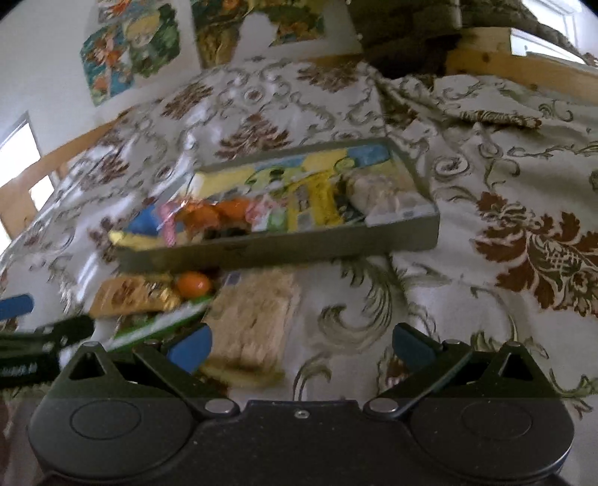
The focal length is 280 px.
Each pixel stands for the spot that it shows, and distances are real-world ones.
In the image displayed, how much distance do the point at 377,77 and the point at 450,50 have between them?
0.232m

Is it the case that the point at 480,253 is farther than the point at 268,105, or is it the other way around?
the point at 268,105

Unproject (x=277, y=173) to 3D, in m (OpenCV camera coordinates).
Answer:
(-0.039, -0.134, 0.430)

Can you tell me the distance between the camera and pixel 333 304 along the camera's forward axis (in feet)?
0.743

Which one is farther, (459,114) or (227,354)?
(459,114)

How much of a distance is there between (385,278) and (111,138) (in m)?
0.913

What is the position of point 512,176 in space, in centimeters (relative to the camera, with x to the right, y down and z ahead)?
(25.7, -10.0, 25.9)

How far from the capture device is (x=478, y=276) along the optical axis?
7.71 inches

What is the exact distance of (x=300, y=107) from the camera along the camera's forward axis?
59.3 cm

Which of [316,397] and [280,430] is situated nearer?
[280,430]

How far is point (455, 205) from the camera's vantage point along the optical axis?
27.4 cm

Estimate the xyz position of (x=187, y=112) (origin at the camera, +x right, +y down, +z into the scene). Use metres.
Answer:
(-0.290, -0.369, 0.598)

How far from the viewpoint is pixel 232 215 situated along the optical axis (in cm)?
28.3

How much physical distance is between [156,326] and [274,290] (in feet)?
0.362

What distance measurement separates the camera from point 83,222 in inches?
14.02

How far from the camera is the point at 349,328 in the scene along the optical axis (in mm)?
206

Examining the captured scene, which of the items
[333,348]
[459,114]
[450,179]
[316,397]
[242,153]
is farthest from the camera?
[242,153]

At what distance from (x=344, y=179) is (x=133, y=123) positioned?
0.905 meters

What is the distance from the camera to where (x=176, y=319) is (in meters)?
0.224

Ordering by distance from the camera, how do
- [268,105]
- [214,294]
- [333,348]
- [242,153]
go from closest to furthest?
[333,348], [214,294], [242,153], [268,105]

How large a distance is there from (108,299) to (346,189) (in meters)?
0.284

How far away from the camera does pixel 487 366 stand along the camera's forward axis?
6.6 cm

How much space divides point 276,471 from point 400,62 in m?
0.897
